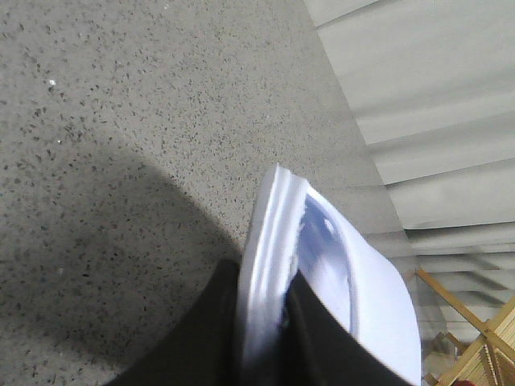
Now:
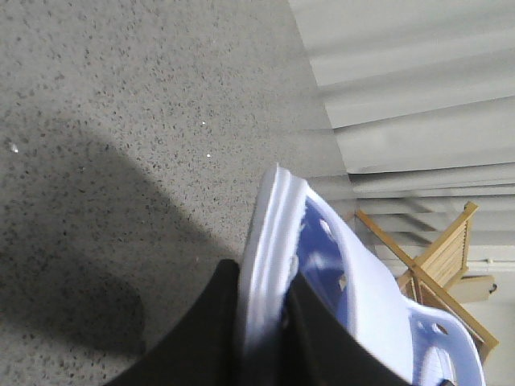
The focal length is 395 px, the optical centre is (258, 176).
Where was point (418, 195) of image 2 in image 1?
[483, 250]
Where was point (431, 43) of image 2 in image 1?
[480, 98]
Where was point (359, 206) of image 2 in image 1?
[419, 264]
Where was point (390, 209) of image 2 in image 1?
[454, 266]
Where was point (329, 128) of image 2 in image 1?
[381, 184]
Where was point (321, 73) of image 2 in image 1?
[369, 132]
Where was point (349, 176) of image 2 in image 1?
[406, 232]
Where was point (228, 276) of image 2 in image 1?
on the gripper
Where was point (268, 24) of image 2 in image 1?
[315, 92]
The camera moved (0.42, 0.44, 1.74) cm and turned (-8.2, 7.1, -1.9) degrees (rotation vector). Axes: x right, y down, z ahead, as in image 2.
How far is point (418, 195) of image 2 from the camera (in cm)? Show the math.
In image 1: (483, 250)
Lens distortion: small
Corrected for the turn = (483, 250) rotated by (8.2, -7.1, 1.9) degrees = (418, 196)
Disparity in y = 196 - 195 = 1 px, too small to triangulate
Depth by eye: about 101.9 cm
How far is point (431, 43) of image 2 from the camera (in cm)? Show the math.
In image 1: (480, 98)
Lens distortion: small
Corrected for the turn = (480, 98) rotated by (8.2, -7.1, 1.9) degrees = (429, 50)
Disparity in y = 50 - 43 = 7 px, too small to triangulate
Depth by eye: about 60.9 cm
